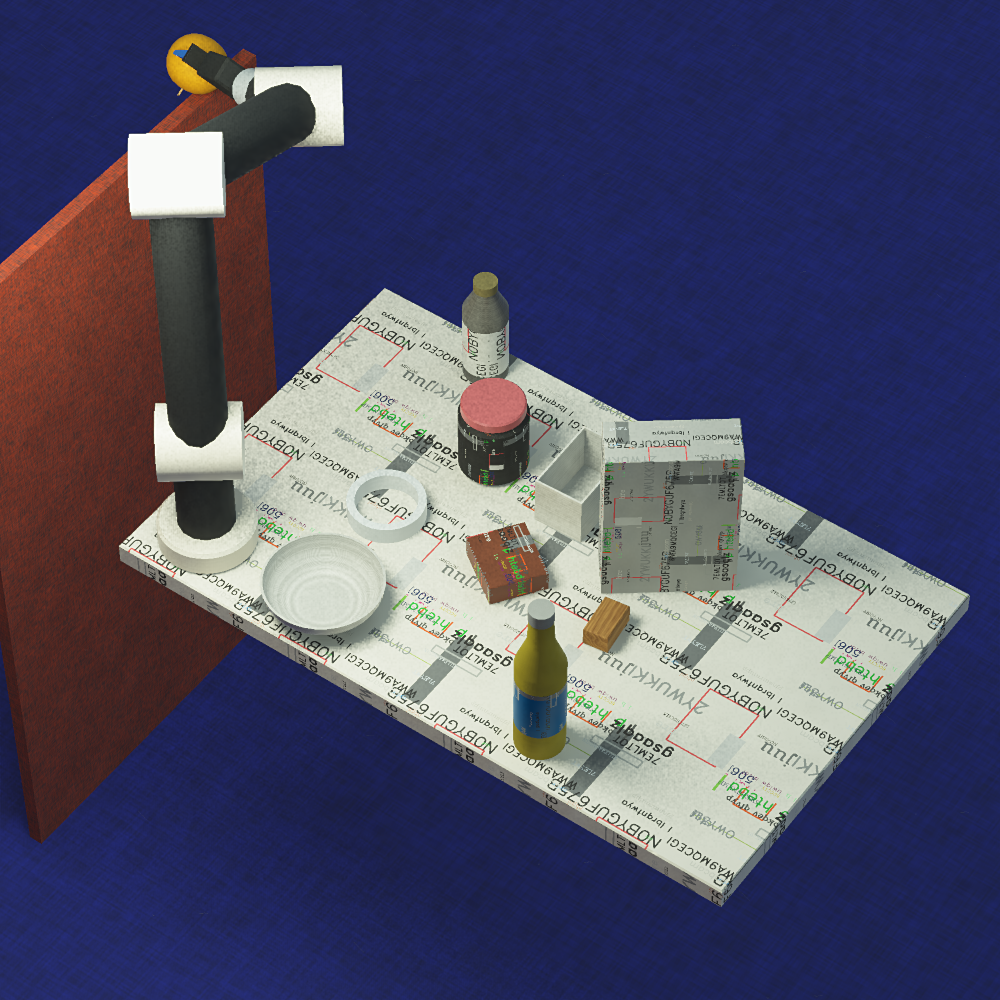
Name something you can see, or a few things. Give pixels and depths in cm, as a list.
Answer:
- bottle (485, 330): 468.1 cm

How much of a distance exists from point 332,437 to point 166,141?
2.203 ft

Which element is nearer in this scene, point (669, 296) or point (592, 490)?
point (592, 490)

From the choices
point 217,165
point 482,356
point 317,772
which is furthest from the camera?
point 317,772

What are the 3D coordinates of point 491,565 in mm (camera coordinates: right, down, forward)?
(-10, 76, 4529)

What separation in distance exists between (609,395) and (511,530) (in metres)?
1.214

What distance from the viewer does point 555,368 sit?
227.95 inches

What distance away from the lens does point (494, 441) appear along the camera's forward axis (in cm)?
458.2

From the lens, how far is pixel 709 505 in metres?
4.426

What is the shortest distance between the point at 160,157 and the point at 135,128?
6.707 ft

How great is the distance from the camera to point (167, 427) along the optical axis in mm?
4426

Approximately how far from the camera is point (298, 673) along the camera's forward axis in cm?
540.9

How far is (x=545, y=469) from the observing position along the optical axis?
4.574 metres

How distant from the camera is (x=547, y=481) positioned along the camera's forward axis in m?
4.590

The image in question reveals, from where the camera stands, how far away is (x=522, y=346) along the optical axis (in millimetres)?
5819

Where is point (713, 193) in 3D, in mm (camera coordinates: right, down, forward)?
(331, -475, 6034)

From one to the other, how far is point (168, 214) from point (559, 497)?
2.190ft

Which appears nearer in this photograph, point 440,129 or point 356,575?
point 356,575
